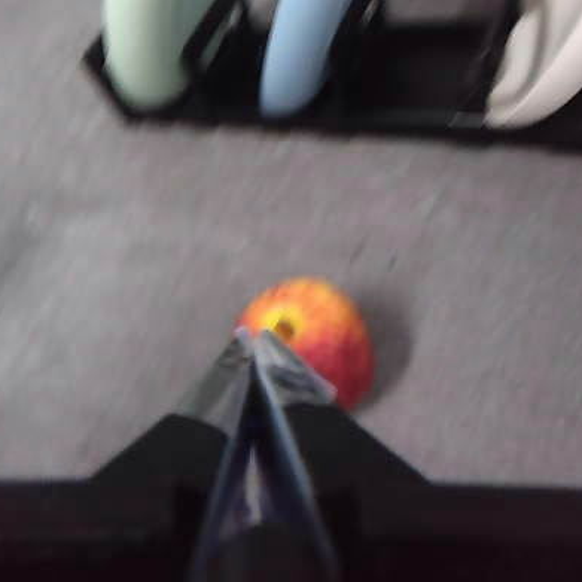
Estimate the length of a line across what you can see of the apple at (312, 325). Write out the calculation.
Physical span ≈ 7.2 cm
Edge pixels: (266, 290), (374, 374)
Span in the image = sqrt((374 - 266)^2 + (374 - 290)^2) = 137 px
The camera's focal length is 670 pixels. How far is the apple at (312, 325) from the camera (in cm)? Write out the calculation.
Distance from the camera = focal length * physical span / span in the image = 670 * 7.2 / 137 = 35.2 cm
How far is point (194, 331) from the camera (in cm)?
44.3
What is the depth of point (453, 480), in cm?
33.4
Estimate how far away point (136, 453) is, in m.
0.086
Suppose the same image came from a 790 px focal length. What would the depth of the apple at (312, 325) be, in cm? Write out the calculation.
Distance from the camera = focal length * physical span / span in the image = 790 * 7.2 / 137 = 41.5 cm
